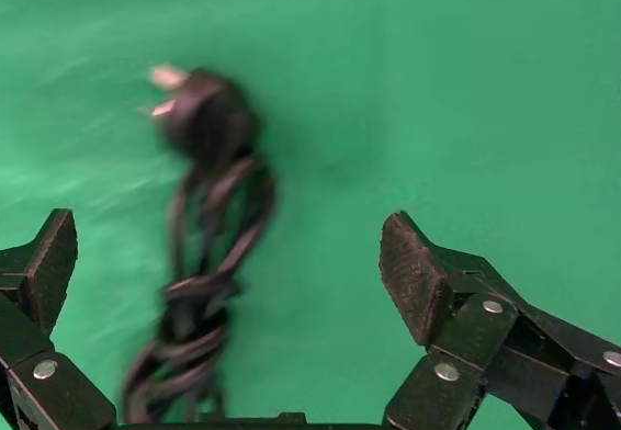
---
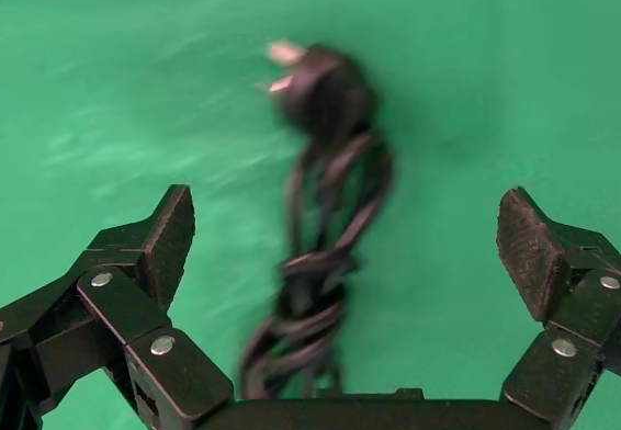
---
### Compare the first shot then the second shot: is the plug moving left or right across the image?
right

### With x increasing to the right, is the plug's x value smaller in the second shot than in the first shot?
no

